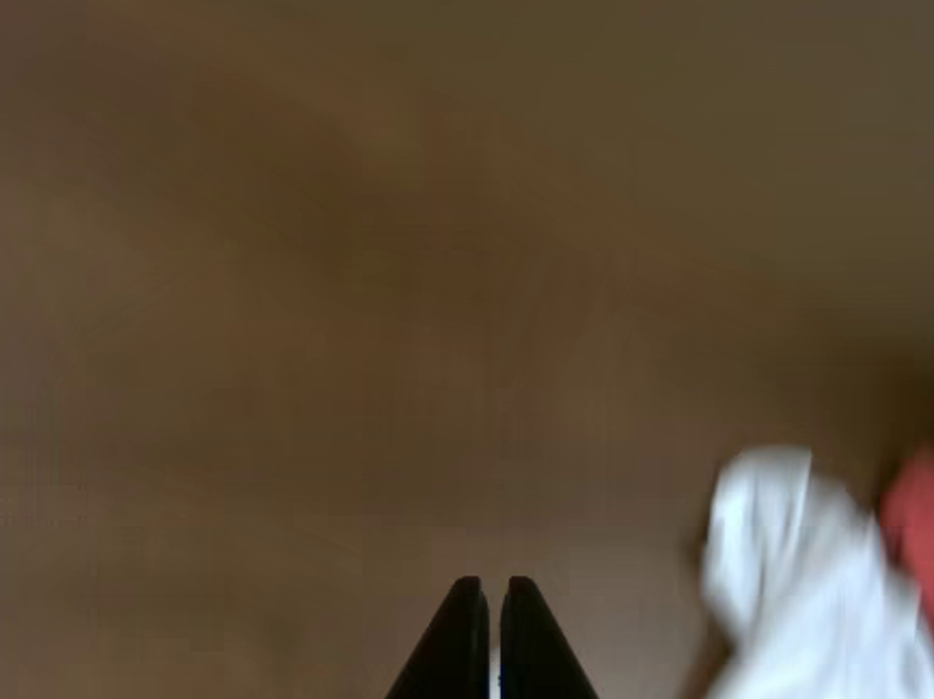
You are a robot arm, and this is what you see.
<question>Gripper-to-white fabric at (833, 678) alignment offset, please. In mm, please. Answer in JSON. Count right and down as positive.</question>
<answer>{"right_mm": 182, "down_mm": 248}</answer>
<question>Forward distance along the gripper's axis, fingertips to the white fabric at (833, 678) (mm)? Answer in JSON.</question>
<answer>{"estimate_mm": 195}</answer>
